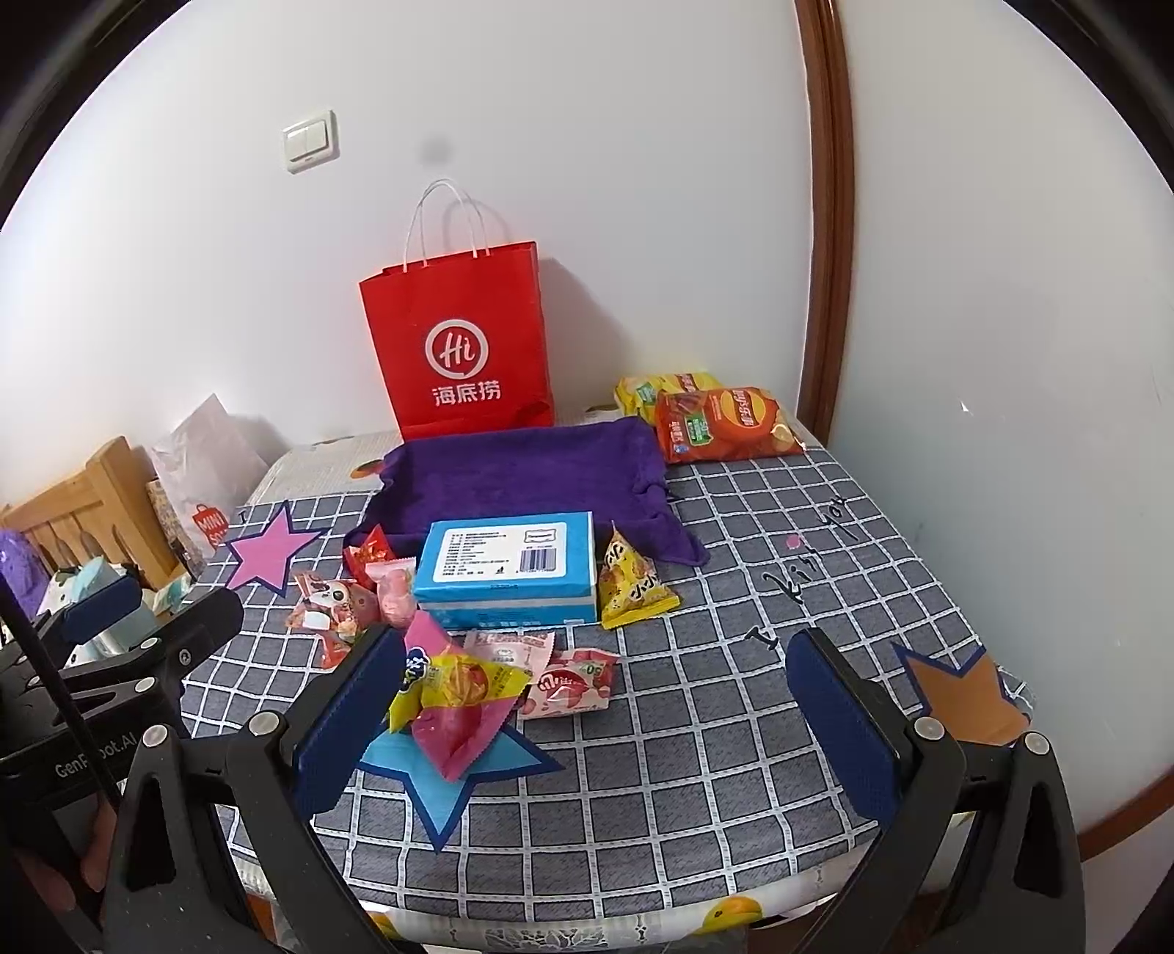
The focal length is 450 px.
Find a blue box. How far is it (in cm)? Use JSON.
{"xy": [507, 564], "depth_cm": 36.9}
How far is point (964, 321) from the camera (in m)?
0.387
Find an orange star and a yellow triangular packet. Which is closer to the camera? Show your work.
Orange star: at (957, 687), depth ≈ 27.4 cm
Yellow triangular packet: at (629, 584), depth ≈ 37.7 cm
Comparison: 27.4 < 37.7
Answer: orange star
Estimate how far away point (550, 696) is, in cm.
31.5
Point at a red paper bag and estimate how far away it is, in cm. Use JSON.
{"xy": [458, 343], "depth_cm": 53.6}
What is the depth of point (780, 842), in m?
0.215
